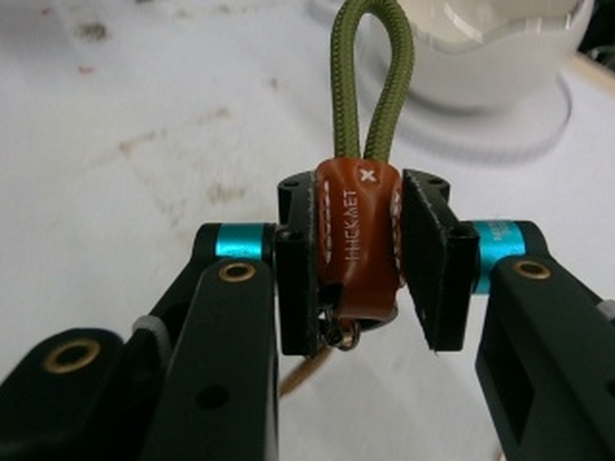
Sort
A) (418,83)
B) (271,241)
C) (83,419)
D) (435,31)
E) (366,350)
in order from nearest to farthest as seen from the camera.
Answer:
(83,419) → (271,241) → (366,350) → (418,83) → (435,31)

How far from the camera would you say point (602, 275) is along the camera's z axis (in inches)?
9.02

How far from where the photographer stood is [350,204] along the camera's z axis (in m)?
0.112

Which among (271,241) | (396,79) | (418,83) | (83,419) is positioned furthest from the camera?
(418,83)

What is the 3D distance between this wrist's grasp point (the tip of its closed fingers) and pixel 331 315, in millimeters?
19

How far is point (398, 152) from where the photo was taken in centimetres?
27.7

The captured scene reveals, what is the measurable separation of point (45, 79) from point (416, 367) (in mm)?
310

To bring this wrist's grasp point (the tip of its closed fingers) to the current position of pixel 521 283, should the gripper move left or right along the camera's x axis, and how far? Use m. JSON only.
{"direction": "right", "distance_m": 0.023}

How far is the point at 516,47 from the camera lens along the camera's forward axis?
0.221 metres

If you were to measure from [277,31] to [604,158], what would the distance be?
0.919ft

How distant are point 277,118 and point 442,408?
207 mm

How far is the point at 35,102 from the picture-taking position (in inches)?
11.21

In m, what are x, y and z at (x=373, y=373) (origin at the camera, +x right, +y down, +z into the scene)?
(0.030, 0.065, 0.187)

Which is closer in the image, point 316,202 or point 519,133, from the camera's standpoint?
point 316,202

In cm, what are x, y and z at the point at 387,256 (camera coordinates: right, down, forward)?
(2.2, 0.7, 11.2)

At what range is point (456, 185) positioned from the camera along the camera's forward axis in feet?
0.861

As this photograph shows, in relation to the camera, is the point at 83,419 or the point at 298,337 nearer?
the point at 83,419

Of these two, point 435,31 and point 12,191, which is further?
point 435,31

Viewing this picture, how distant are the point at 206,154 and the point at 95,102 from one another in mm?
94

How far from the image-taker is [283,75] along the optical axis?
0.323 meters

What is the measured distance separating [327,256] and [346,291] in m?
0.010

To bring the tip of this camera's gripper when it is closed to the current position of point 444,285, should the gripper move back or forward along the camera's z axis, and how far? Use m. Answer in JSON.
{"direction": "back", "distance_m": 0.026}

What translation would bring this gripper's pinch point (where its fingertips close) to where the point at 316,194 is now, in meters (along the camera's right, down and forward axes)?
(-0.011, -0.016, 0.001)

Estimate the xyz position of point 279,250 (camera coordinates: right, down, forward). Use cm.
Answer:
(-0.6, 0.4, 8.8)

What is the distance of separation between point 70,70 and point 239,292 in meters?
0.316

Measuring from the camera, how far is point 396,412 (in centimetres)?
17.8

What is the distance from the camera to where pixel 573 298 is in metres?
0.066
